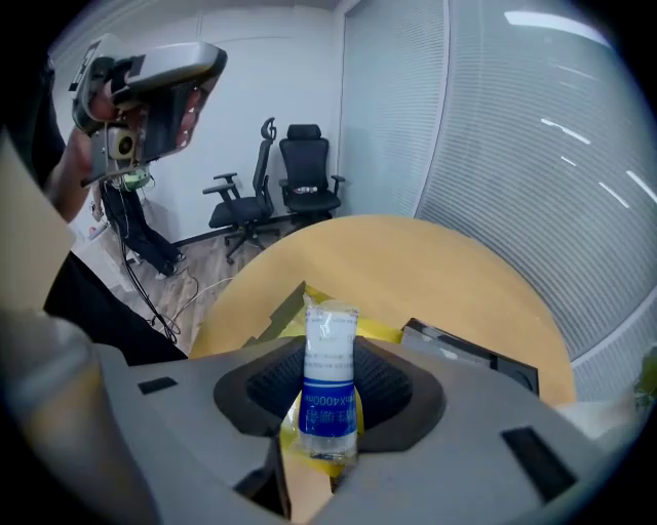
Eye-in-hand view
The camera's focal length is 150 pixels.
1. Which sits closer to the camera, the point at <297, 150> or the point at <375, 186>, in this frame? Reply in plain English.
Weighing the point at <297, 150> against the point at <375, 186> for camera distance, the nearer is the point at <375, 186>.
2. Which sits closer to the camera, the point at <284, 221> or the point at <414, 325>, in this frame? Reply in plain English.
Weighing the point at <284, 221> against the point at <414, 325> for camera distance, the nearer is the point at <414, 325>.
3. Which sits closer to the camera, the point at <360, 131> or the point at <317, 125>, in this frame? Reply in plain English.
Weighing the point at <360, 131> against the point at <317, 125> for camera distance, the nearer is the point at <360, 131>.
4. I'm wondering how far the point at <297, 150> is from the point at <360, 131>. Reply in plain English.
Measured in 3D, the distance from the point at <360, 131> to the point at <297, 150> is 69 cm.
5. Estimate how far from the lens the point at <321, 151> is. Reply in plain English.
Seen from the camera, the point at <321, 151> lies at a depth of 145 cm.
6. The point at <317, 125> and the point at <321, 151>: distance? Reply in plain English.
The real-world distance between the point at <317, 125> and the point at <321, 151> is approximately 28 cm.
